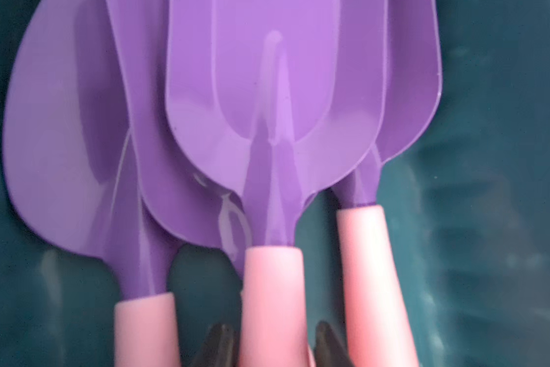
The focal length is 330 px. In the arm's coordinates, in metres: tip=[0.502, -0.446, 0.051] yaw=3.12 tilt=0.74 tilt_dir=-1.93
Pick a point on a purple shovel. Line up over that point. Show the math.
Purple shovel: pixel (69, 160)
Going straight down, the gripper lands at: (268, 327)
Offset right in the image ~ -0.060 m
Offset up in the image ~ 0.045 m
Image right, in the arm's axes = (cos(yaw), sin(yaw)) = (cos(3.12), sin(3.12)) = (-1.000, 0.022)
Image up, in the arm's axes = (-sin(yaw), cos(yaw)) = (-0.022, -1.000)
Move = offset right * image right + offset up * image up = -0.060 * (-1.000, 0.022) + 0.045 * (-0.022, -1.000) = (0.059, -0.046) m
Target = tip + move = (0.502, -0.446) + (0.059, -0.046) = (0.561, -0.492) m
Distance to move = sqrt(0.059**2 + (-0.046)**2) = 0.075 m
Lined up before moving (within 0.02 m)? 0.075 >= 0.02, so no
